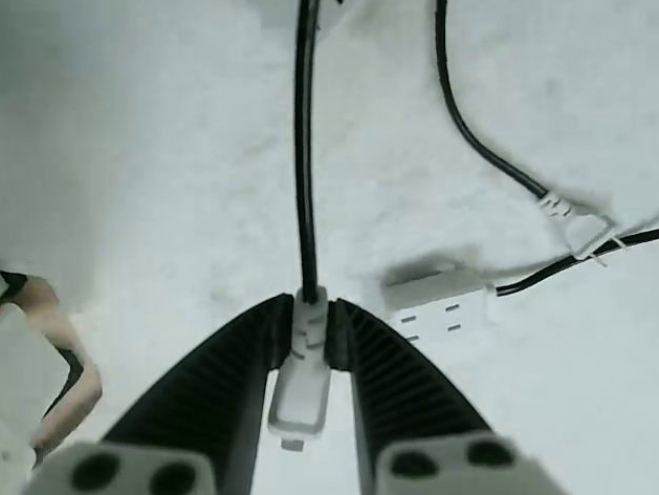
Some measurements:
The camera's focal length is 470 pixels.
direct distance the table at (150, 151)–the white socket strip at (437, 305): 0.146 meters
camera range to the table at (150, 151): 0.203 meters
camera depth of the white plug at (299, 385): 0.127 meters
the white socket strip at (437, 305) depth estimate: 0.223 meters
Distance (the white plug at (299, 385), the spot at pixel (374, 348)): 0.028 meters
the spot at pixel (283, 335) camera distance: 0.125 meters
